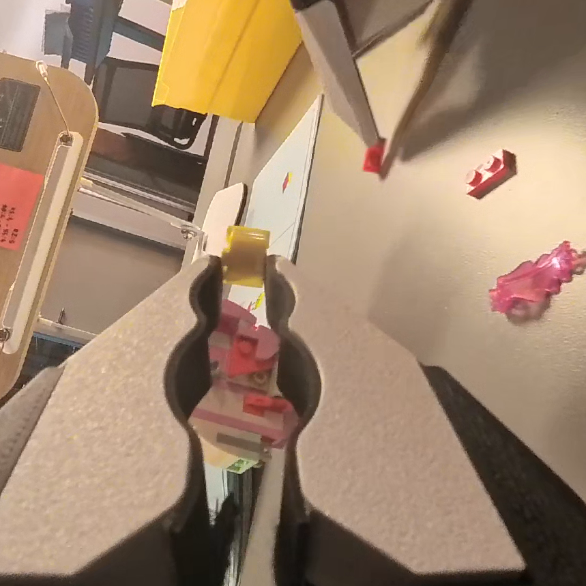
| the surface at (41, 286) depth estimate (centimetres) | 49.2 |
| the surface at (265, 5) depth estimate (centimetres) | 44.2 |
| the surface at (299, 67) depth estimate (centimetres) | 46.1 |
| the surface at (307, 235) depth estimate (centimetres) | 32.7 |
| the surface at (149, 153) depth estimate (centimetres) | 302.2 |
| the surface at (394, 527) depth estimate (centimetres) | 6.9 |
